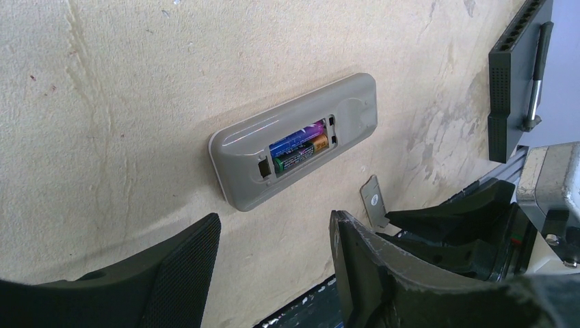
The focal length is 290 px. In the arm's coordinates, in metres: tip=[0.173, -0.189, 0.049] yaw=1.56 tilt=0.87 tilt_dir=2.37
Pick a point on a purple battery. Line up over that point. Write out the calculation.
Purple battery: pixel (284, 146)
Spot straight below the gripper: (254, 201)
Offset right in the picture ≈ 0.020 m
Offset up in the picture ≈ 0.029 m
Picture right, in the arm's axes = (cos(yaw), sin(yaw)) = (cos(1.56), sin(1.56)) = (0.011, 1.000)
Picture up, in the arm's axes = (-sin(yaw), cos(yaw)) = (-1.000, 0.011)
Move = offset right × picture right + offset up × picture up = 0.020 × (0.011, 1.000) + 0.029 × (-1.000, 0.011) = (-0.029, 0.020) m
New position = tip + move = (0.173, -0.189) + (-0.029, 0.020) = (0.144, -0.169) m
Length of the move = √((-0.029)² + 0.020²) = 0.035 m
Lined up before moving (within 0.02 m)? 0.035 ≥ 0.02, so no
